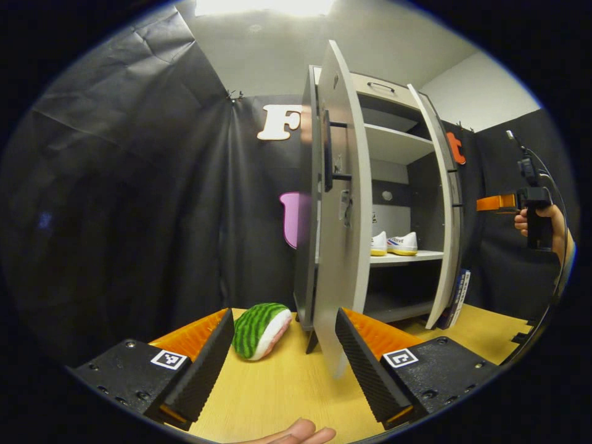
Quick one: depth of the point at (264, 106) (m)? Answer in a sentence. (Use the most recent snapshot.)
I'd estimate 0.959 m.
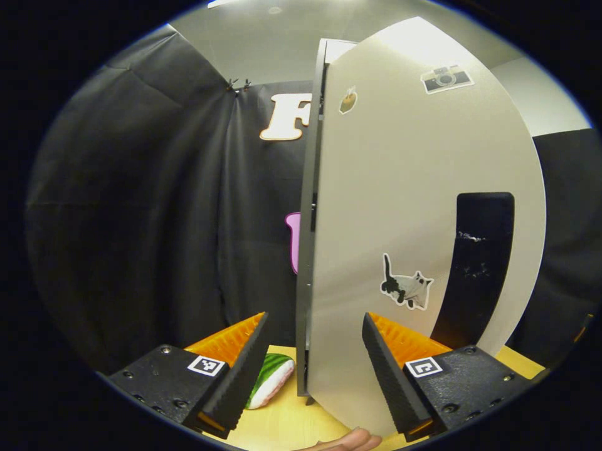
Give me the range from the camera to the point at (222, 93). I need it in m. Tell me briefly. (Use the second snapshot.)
Somewhere near 0.666 m.
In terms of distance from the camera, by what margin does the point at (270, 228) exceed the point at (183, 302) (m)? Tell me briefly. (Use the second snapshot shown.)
Approximately 0.194 m.
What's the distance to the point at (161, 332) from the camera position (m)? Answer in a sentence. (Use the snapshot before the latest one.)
It's roughly 0.438 m from the lens.
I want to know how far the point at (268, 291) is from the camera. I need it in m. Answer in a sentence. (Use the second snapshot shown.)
The point at (268, 291) sits about 0.764 m away.
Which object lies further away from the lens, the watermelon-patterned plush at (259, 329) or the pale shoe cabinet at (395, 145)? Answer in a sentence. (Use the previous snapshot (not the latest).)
The pale shoe cabinet is the more distant one.
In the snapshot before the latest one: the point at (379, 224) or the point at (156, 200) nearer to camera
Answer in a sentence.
The point at (156, 200) is closer.
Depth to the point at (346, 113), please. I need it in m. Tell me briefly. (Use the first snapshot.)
About 0.249 m.
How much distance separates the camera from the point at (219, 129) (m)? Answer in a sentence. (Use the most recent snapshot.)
The camera is 0.725 m from the point at (219, 129).
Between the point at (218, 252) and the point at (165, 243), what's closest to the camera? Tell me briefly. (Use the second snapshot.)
The point at (165, 243), by the look of it.
